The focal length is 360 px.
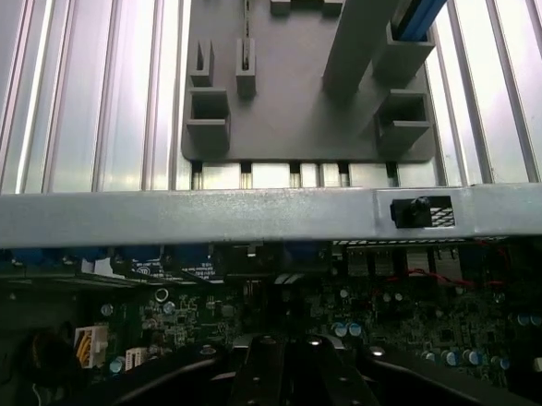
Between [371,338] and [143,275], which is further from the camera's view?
[371,338]

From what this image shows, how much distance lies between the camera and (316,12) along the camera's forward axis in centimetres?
33.2

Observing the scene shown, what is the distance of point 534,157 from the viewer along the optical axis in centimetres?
30.7

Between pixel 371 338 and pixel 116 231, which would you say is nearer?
pixel 116 231

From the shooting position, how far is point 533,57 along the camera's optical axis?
33.6 centimetres

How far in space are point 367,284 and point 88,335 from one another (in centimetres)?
18.2

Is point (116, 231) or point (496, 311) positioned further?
point (496, 311)

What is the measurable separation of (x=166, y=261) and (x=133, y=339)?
0.126 m

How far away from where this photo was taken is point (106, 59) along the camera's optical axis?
32.0 centimetres

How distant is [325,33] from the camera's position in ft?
1.074

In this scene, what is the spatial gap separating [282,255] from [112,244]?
6.6cm

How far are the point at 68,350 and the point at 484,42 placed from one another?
41.6 cm

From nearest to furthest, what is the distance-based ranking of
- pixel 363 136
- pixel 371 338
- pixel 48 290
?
pixel 48 290 < pixel 371 338 < pixel 363 136

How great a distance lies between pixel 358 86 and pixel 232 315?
21.0 centimetres

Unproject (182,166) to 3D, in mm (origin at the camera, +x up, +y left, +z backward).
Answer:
(30, 72, -294)

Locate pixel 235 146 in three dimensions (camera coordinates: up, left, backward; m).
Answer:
(0.046, 0.029, -0.295)

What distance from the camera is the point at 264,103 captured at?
307mm

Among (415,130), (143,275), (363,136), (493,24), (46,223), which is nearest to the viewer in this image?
(46,223)

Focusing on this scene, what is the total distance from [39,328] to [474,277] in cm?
27.9

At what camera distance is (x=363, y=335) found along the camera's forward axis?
0.796ft

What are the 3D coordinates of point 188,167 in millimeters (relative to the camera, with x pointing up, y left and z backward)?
(29, 67, -294)

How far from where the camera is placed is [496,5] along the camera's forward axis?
351mm

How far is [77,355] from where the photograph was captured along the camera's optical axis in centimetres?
20.7
